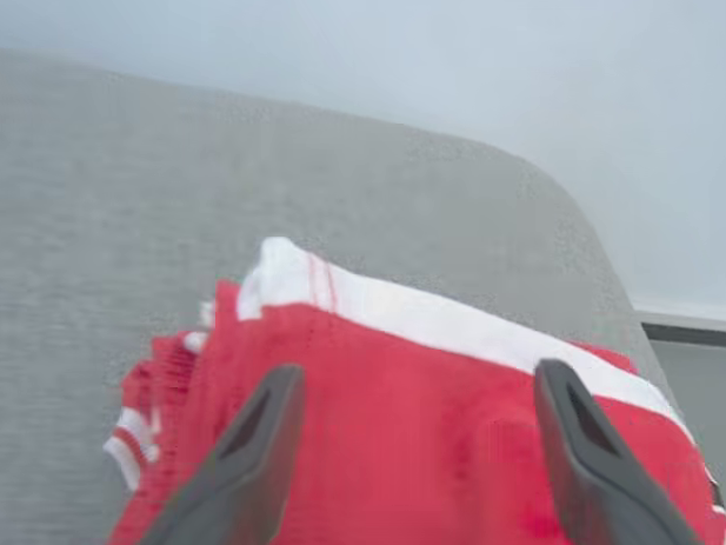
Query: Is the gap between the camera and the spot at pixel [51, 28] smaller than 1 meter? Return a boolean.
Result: true
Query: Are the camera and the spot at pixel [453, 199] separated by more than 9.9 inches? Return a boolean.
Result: true
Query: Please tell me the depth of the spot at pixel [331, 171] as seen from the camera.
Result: 326 millimeters
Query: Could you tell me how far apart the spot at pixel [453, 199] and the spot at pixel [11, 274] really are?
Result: 227 millimeters
